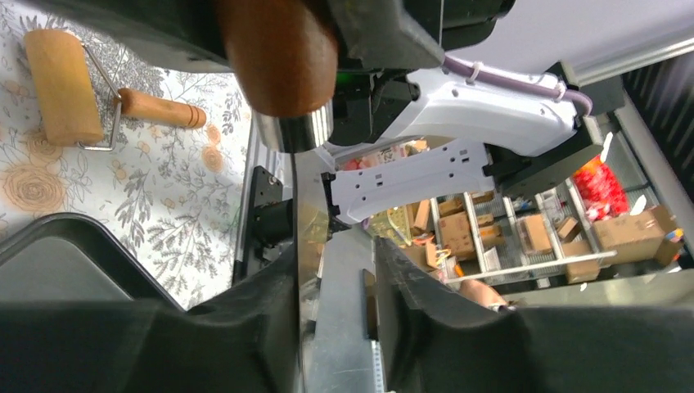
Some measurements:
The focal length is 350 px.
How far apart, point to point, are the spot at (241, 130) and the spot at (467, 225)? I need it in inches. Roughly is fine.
Approx. 146 in

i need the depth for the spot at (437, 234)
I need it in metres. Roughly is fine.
Approx. 4.02 m

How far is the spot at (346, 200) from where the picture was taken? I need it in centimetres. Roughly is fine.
Approx. 45 cm

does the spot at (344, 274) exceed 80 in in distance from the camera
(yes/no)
No

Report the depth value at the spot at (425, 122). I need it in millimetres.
Approx. 267 mm

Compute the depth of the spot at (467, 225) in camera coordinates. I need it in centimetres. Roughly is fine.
Approx. 394 cm

